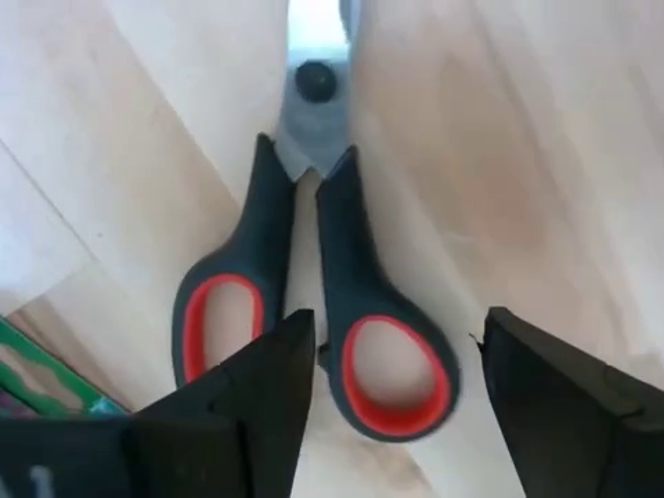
Query: I want to know how far the surface at (610, 253) is from the scissors @ (352, 263).
a: 80 mm
b: 174 mm
c: 255 mm
d: 118 mm
Result: a
Query: Distance of the surface at (495, 382) from the lens?
a: 63 mm
b: 96 mm
Result: b
Query: Measure the straight-line distance from the surface at (208, 314) to the surface at (300, 464).
a: 15 mm
b: 32 mm
c: 132 mm
d: 65 mm
Result: d
Query: Say the depth of the surface at (204, 154).
a: 67 mm
b: 126 mm
Result: b
Query: Checking: how far is the surface at (610, 253) from my camera right now?
a: 39 mm
b: 246 mm
c: 133 mm
d: 71 mm
Result: c
